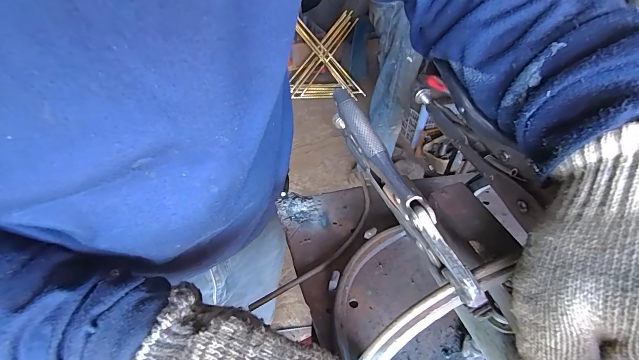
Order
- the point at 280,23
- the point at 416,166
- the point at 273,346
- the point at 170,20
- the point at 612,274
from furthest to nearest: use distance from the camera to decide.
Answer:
the point at 416,166, the point at 280,23, the point at 273,346, the point at 170,20, the point at 612,274

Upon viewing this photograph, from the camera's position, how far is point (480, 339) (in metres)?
0.211

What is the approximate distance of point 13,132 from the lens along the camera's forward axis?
150mm

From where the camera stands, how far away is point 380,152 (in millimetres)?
214

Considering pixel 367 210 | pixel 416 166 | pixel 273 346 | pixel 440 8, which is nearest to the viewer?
pixel 273 346

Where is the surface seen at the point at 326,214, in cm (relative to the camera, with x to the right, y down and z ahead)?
(0.8, 3.6, 33.2)

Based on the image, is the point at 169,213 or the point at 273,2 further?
the point at 169,213

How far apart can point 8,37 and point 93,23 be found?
0.033 m

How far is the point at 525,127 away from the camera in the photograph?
0.537ft

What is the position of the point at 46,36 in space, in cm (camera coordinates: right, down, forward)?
(-12.1, -6.4, 14.1)

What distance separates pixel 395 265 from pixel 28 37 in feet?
0.929

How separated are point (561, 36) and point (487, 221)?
10.8 cm

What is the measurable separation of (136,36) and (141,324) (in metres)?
0.161

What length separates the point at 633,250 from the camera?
10.7cm

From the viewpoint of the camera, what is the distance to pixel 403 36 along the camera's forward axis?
1024mm

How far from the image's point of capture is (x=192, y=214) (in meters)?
0.221

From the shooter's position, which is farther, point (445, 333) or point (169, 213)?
point (445, 333)

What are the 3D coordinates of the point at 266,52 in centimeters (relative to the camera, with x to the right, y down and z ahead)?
(-3.4, -8.2, 20.6)

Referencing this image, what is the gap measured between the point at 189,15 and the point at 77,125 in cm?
7.7

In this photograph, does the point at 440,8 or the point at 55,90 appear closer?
the point at 55,90

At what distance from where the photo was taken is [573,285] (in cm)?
11.7

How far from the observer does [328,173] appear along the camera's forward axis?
1.628 m

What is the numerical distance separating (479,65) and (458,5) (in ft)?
0.153
